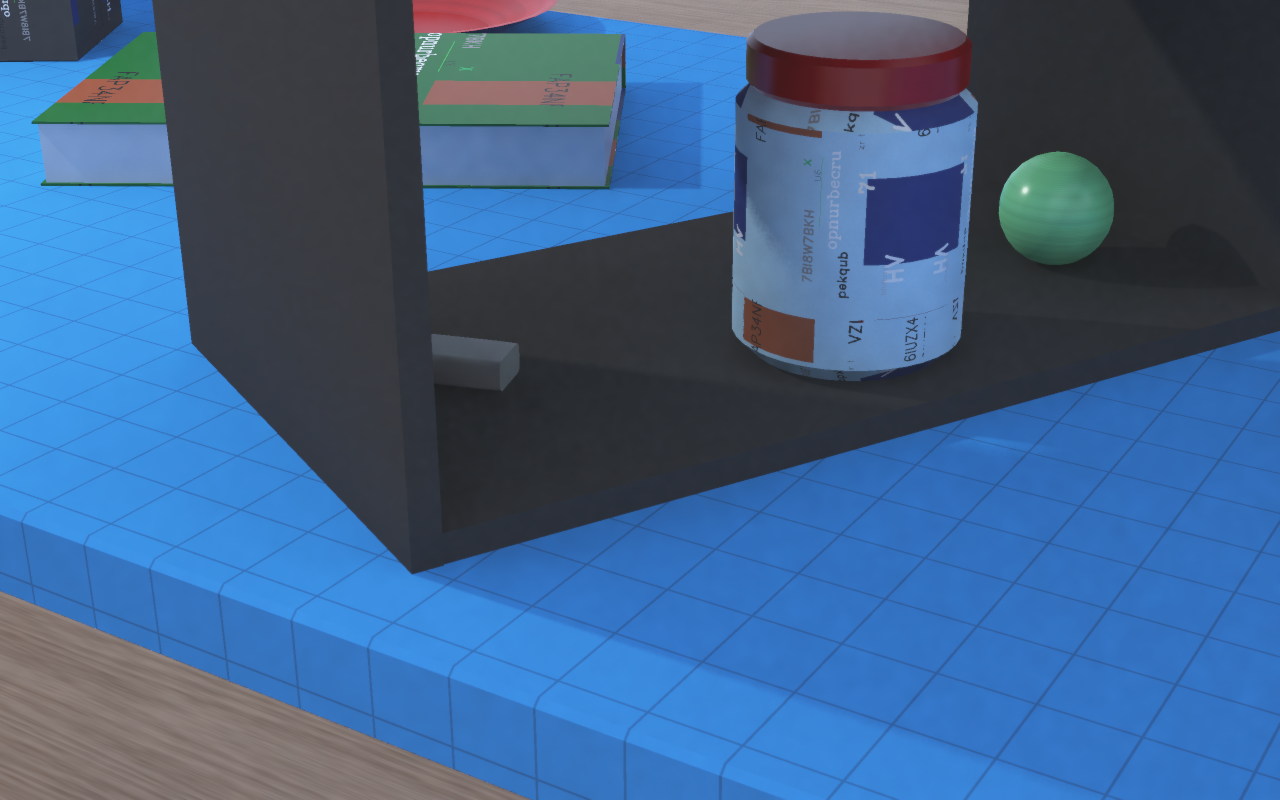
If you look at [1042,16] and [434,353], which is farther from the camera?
[1042,16]

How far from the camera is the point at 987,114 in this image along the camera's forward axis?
0.732 meters

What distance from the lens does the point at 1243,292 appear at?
622mm

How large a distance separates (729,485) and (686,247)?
0.572 ft

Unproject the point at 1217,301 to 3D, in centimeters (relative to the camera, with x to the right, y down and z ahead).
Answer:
(19.6, -3.3, 61.4)

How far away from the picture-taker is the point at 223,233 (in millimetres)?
548

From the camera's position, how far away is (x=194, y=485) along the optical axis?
51.3 centimetres

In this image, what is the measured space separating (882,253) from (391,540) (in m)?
0.168

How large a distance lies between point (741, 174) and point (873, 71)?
0.185ft

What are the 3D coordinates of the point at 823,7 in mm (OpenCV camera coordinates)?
(534, -1142, 5276)

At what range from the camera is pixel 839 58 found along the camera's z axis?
0.514 meters

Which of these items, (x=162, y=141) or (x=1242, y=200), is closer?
(x=1242, y=200)

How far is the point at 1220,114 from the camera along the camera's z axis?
2.057ft

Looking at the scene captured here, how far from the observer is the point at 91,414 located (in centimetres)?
55.7

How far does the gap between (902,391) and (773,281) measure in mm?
51

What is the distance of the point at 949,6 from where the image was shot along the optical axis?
5281 mm
